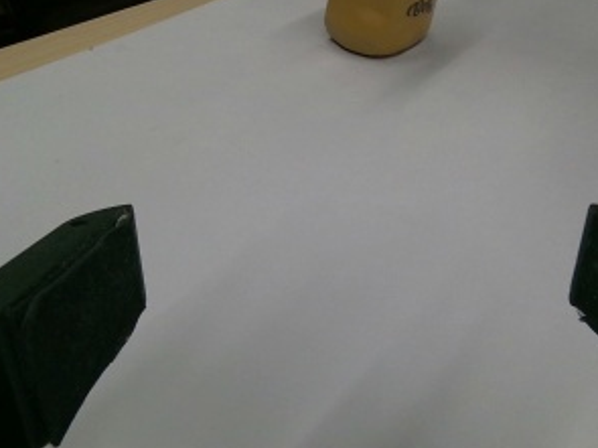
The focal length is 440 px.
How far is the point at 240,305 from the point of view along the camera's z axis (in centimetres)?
17.8

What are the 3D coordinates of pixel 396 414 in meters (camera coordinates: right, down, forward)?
(0.033, 0.064, 0.146)

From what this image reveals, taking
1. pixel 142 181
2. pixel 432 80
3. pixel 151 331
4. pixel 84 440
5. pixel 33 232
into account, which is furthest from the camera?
pixel 432 80

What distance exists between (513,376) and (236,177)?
156 mm

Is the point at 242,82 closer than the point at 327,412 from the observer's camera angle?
No

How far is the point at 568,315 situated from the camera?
0.17 metres

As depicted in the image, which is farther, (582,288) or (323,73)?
(323,73)

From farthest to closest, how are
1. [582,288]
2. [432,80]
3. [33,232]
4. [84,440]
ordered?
[432,80] > [33,232] > [84,440] > [582,288]

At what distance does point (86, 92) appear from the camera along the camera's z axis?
0.955ft

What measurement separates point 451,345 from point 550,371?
1.42 inches

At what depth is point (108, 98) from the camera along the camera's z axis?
285 mm

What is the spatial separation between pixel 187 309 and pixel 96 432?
5.1cm

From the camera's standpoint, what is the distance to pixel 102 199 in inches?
8.71

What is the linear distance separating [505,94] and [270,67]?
16.1 cm

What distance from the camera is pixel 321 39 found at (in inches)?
13.31

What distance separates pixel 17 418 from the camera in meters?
0.07

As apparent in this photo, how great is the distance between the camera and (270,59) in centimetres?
31.7

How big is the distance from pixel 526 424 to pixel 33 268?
0.489 ft

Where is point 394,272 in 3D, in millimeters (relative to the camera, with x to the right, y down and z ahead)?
(41, 21, 186)

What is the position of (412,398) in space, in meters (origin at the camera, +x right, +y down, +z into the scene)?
(0.039, 0.060, 0.149)

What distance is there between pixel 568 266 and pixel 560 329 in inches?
1.36

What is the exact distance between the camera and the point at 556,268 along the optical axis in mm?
185

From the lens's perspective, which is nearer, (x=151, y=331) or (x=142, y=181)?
(x=151, y=331)
